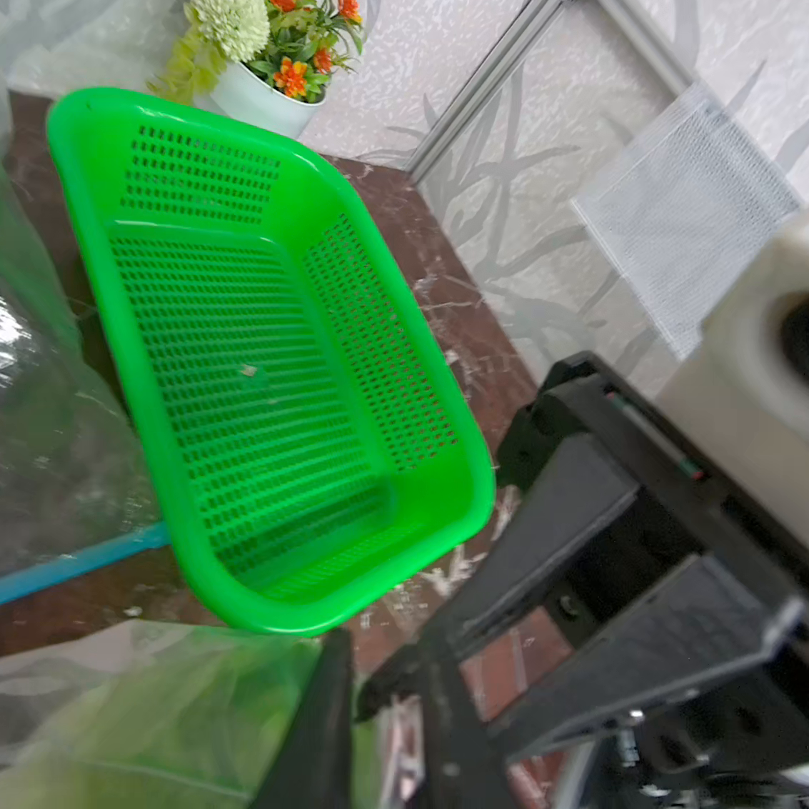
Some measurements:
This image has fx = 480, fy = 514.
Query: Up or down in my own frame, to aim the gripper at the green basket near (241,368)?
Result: down
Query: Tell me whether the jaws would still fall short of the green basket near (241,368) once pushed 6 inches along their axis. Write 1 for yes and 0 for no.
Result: 1
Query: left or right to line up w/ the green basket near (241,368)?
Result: left
